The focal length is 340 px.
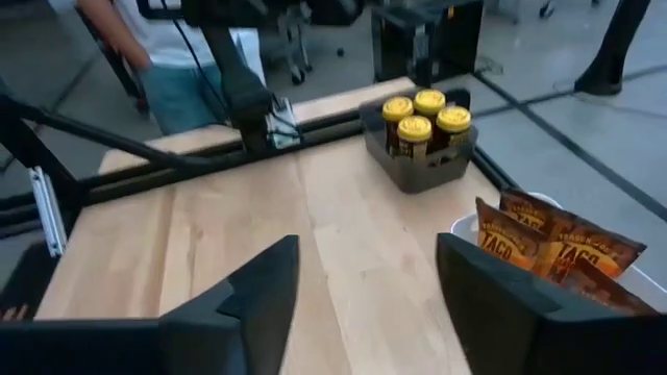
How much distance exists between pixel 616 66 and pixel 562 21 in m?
1.333

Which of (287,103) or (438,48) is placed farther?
(438,48)

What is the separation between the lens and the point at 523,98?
222.6 centimetres

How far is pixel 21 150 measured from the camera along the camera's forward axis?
547 mm

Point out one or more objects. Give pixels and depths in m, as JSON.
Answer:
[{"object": "dark bin", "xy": [423, 171], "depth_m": 0.522}]

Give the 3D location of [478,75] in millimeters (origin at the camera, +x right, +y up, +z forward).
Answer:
(1086, 854, 2529)

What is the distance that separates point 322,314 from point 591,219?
1550 mm

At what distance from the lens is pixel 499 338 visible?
7.1cm

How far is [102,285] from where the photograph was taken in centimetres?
50.4

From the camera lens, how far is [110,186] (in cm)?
66.2

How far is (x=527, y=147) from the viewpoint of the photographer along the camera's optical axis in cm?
187.2

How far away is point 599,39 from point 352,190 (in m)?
3.227

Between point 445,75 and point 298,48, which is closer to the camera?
point 445,75

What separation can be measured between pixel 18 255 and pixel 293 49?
2760 mm

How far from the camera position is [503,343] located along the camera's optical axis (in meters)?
0.069

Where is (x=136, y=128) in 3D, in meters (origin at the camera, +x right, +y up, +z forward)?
(-1.490, 0.449, 2.504)

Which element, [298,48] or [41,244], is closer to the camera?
[41,244]

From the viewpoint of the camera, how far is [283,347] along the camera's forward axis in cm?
8.8
